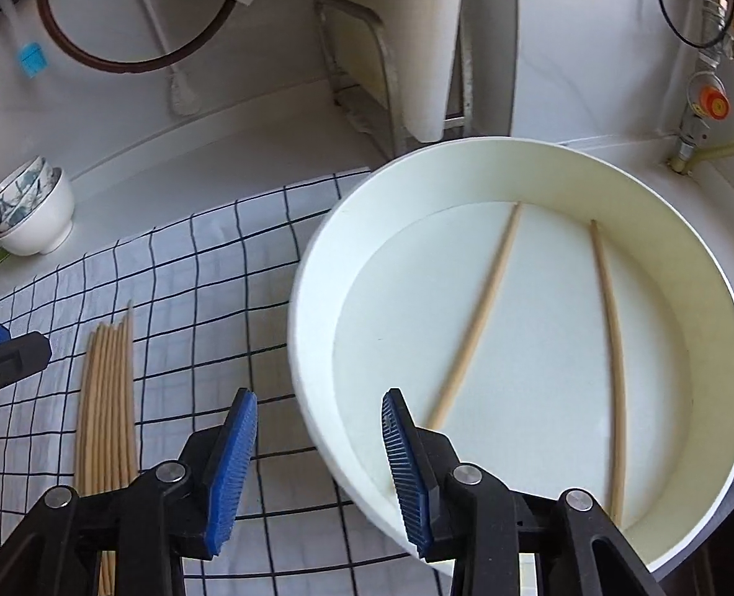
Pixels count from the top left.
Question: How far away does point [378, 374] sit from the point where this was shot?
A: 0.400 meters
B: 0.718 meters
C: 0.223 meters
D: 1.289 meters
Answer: C: 0.223 meters

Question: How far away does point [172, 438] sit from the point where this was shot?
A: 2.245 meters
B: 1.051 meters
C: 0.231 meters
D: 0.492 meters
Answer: C: 0.231 meters

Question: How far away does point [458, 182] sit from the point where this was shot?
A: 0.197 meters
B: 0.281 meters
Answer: B: 0.281 meters

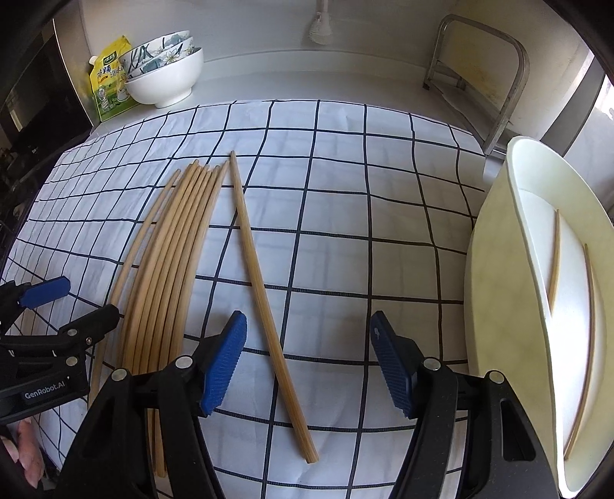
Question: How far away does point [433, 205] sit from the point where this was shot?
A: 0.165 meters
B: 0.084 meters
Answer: A: 0.165 meters

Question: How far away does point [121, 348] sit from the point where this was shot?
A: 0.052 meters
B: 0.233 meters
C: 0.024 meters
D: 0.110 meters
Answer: D: 0.110 meters

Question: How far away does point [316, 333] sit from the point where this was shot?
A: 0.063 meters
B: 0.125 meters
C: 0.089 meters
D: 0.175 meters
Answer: B: 0.125 meters

